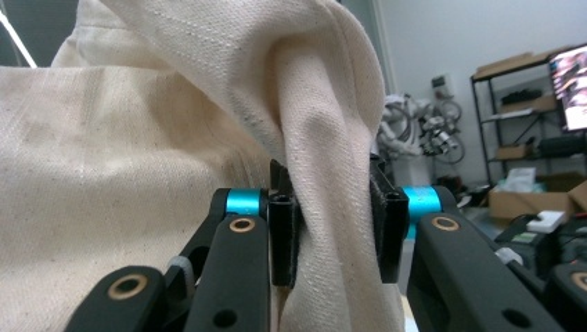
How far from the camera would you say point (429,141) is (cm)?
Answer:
Close to 287.3 cm.
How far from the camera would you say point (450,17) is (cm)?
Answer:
Close to 304.7 cm.
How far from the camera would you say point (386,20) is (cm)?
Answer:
Close to 359.3 cm.
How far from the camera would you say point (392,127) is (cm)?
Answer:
Close to 296.4 cm.
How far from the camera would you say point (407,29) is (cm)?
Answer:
Close to 342.1 cm.
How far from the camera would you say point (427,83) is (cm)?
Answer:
Close to 336.0 cm.
